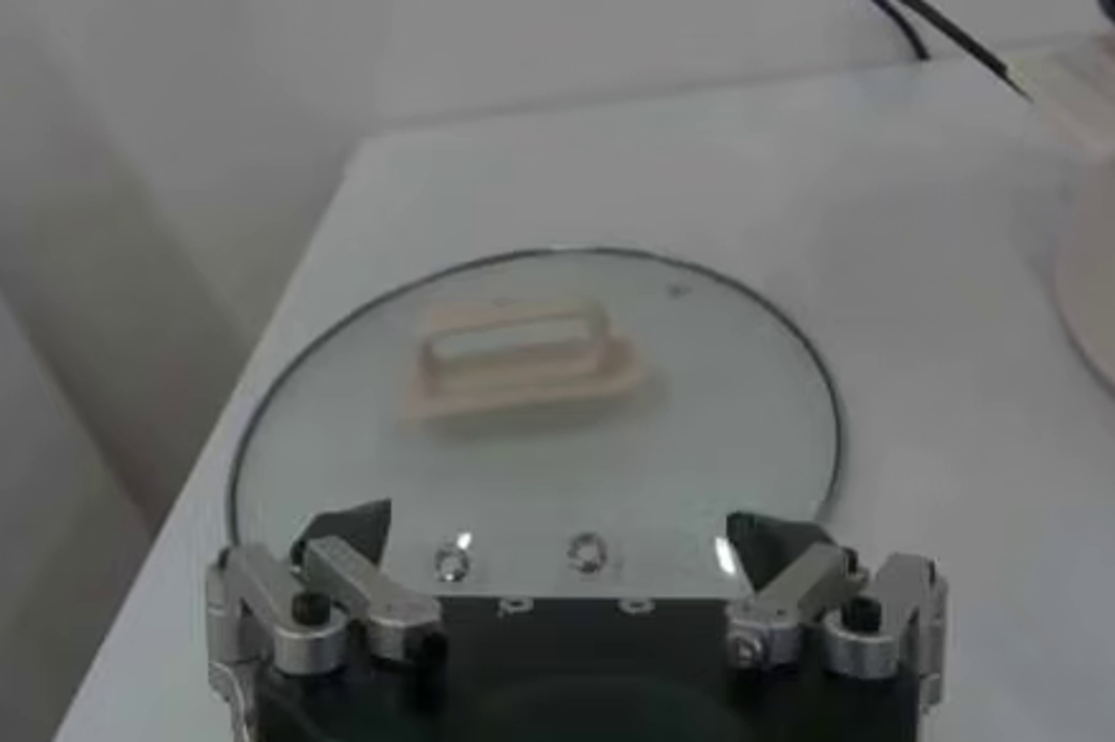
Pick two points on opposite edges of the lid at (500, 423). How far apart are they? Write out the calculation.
Actual span ≈ 28.2 cm
Opposite edges: (250, 423), (839, 423)
Apparent span = 839 - 250 = 589 px
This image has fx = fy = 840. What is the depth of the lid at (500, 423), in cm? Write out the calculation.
Depth = focal length * actual span / apparent span = 840 * 28.2 / 589 = 40.2 cm
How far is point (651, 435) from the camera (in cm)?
37.5
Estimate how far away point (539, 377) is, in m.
0.37
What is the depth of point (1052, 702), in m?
0.26
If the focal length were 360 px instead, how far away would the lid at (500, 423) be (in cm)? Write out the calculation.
Depth = focal length * actual span / apparent span = 360 * 28.2 / 589 = 17.2 cm
